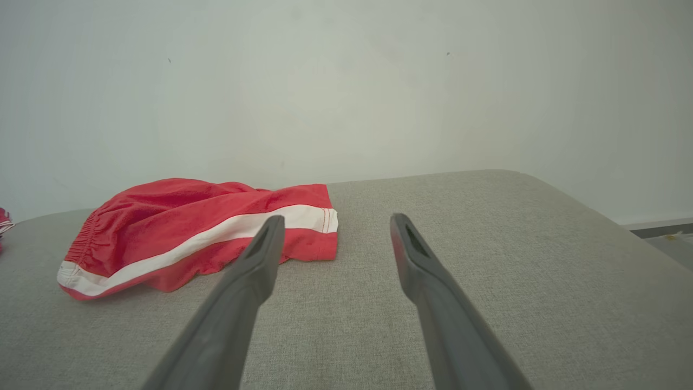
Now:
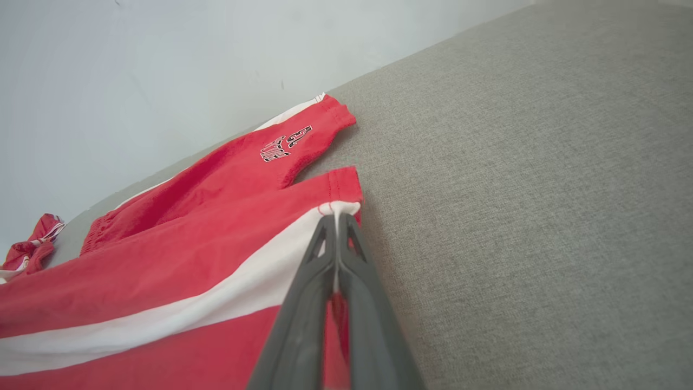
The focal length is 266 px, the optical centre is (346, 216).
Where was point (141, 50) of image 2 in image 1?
[170, 99]
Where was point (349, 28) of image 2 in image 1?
[350, 141]
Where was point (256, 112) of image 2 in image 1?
[252, 178]
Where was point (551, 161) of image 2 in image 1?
[477, 300]
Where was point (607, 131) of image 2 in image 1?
[515, 288]
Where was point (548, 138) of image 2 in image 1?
[477, 282]
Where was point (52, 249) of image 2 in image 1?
[1, 248]
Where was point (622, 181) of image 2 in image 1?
[519, 327]
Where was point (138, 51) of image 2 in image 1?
[167, 98]
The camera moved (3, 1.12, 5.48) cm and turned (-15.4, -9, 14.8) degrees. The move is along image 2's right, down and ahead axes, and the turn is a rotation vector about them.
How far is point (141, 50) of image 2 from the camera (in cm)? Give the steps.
In image 1: (170, 99)
Lens distortion: too large to triangulate
Depth by eye ≈ 49.4 cm
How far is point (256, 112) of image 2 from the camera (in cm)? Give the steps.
In image 1: (252, 178)
Lens distortion: small
Without the rotation = (252, 178) rotated by (15.4, 9, -14.8) degrees = (276, 126)
Parallax in x = 276 - 256 = 20 px
Pixels from centre = 276 - 346 = -70 px
Depth = (focal length * move right - pixels from centre * move ahead) / parallax = (266 * 3 - (-70) * 5.48) / 20 = (798 - (-383.6)) / 20 = 1181.6 / 20 = 59.1 cm
